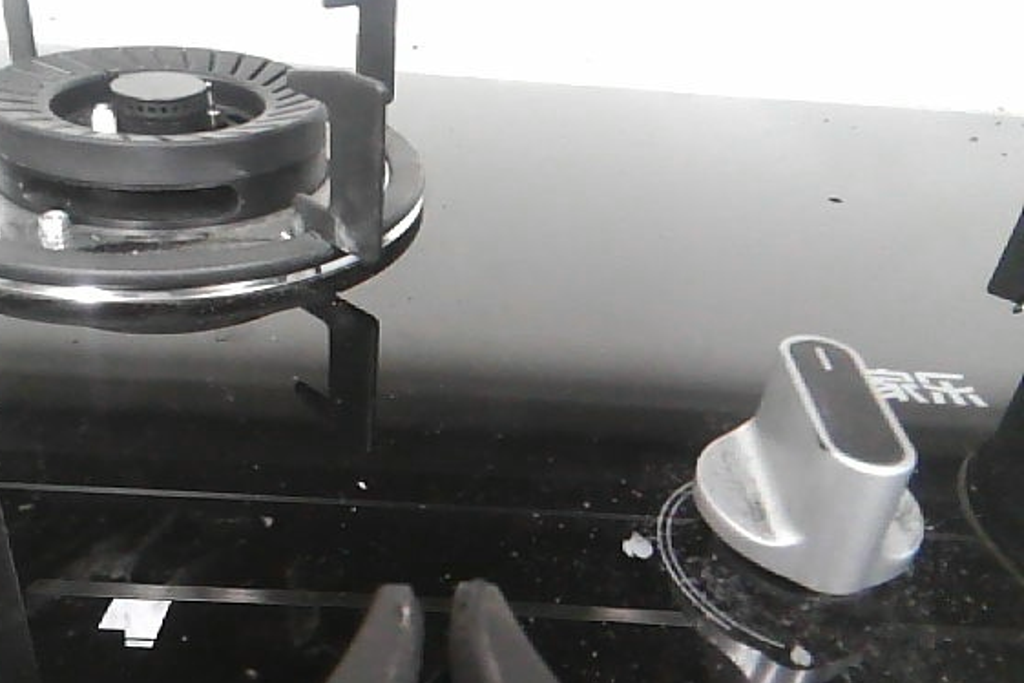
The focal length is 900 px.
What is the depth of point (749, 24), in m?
0.55
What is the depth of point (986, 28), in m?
0.55
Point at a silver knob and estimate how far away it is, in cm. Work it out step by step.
Position in the image: (802, 490)
Opposite edges: (764, 566), (883, 402)
Span in pixels = sqrt((883 - 764)^2 + (566 - 402)^2) = 203 px
True span ≈ 3.6 cm
Distance = focal length * true span / span in pixels = 900 * 3.6 / 203 = 16.0 cm
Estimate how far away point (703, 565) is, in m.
0.18
